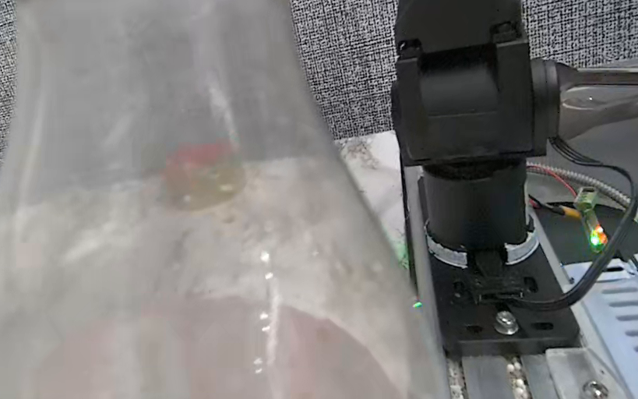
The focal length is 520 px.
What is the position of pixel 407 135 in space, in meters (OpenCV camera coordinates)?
(0.050, -0.038, 0.340)

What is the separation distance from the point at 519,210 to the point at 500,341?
0.290 ft

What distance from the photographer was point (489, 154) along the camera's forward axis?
1.109 ft

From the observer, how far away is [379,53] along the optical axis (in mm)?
647

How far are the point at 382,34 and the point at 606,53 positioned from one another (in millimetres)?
234

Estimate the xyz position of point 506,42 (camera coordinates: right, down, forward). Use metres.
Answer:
(0.096, -0.079, 0.303)

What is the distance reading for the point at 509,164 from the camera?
0.350 m

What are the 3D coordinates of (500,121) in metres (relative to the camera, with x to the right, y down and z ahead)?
(0.097, -0.042, 0.321)

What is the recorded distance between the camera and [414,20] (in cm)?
30.8

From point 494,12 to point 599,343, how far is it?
0.173 metres

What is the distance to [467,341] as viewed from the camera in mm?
322

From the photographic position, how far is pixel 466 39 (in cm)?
30.8

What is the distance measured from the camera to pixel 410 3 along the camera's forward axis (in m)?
0.305

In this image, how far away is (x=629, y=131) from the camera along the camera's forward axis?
1.654 feet

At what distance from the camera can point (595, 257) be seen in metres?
0.384
